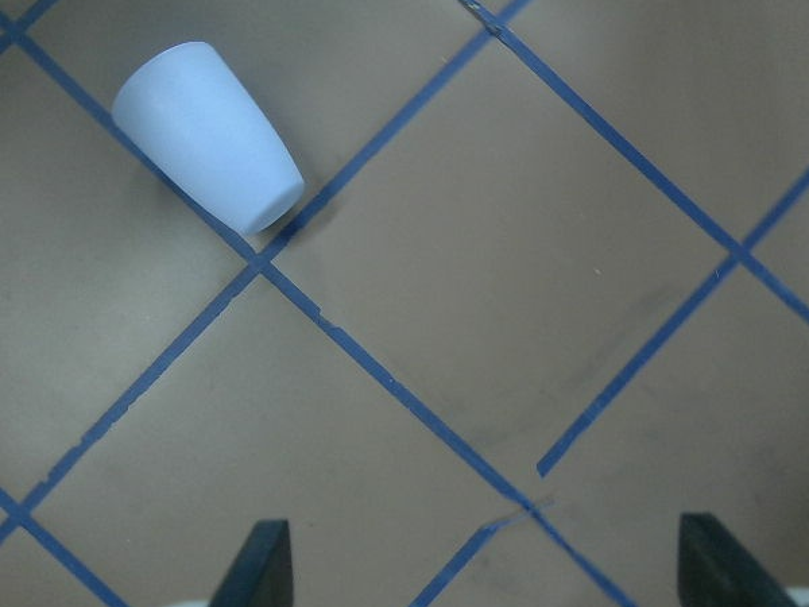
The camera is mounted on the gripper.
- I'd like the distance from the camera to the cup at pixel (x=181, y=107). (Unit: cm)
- About 36.4 centimeters.
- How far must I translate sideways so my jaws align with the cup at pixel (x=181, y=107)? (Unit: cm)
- My estimate is 16.1 centimeters left.
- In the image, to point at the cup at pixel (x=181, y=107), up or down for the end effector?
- Direction: up.
